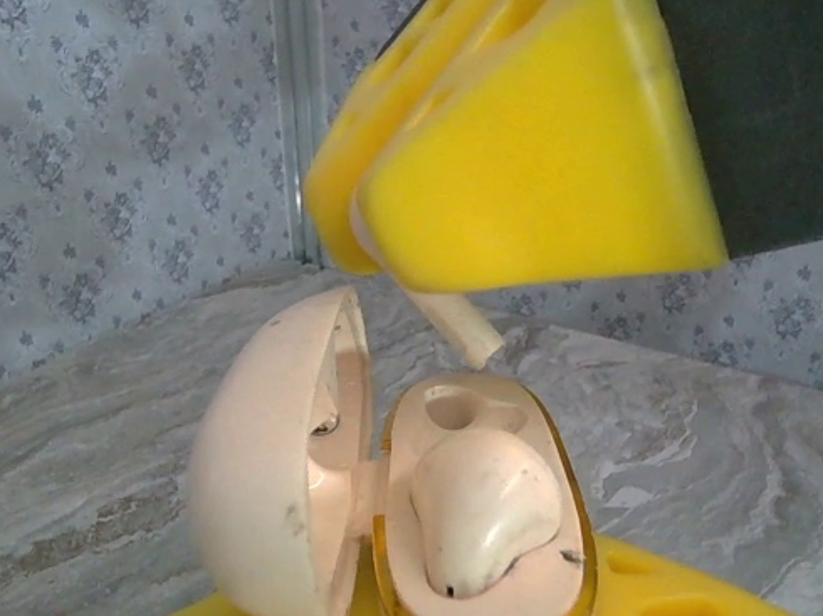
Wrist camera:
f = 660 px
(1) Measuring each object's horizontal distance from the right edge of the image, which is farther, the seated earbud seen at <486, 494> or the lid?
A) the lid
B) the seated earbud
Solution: A) the lid
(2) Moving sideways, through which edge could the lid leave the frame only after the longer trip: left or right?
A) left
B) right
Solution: B) right
